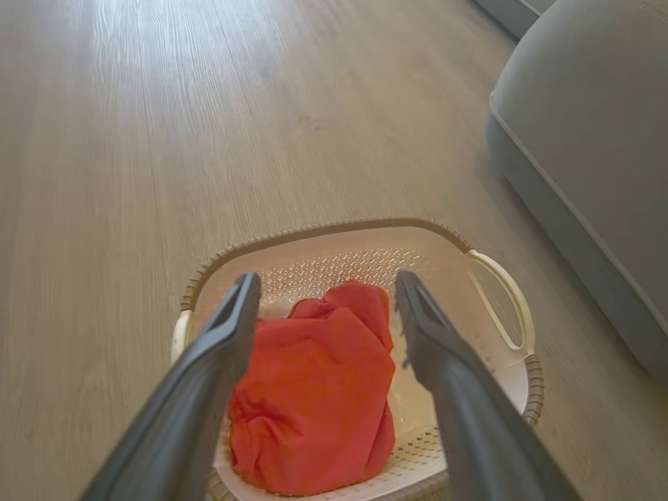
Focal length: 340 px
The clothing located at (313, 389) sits 334 mm from the camera.
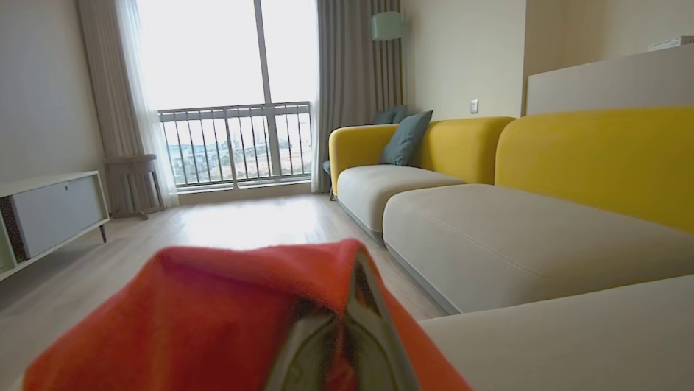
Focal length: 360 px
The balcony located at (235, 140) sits 3946 mm from the camera.
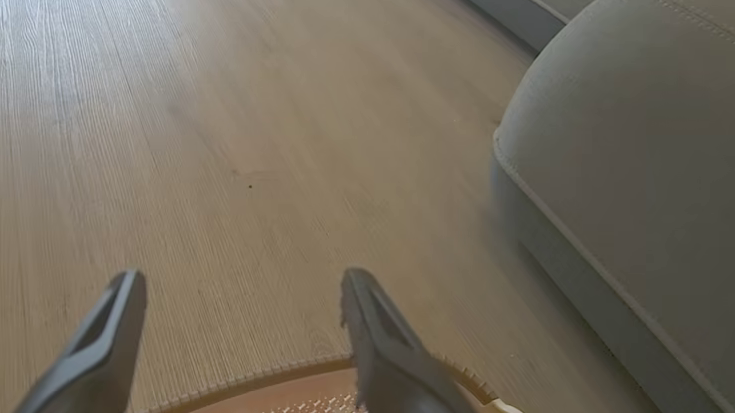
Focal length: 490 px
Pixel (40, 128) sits 635 mm from the camera.
